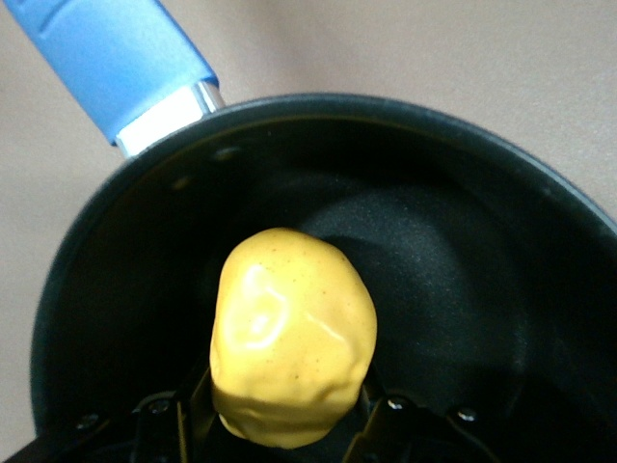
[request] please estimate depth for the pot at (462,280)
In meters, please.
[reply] It's about 0.154 m away.
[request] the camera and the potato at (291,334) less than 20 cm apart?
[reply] Yes
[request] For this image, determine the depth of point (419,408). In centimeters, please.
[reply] It's about 11.3 cm away.
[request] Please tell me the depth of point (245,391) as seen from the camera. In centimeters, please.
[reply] 12.5 cm.
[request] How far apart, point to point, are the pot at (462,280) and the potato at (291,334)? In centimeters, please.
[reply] About 7.7 cm apart.
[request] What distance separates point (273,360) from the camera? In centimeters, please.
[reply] About 12.3 cm.
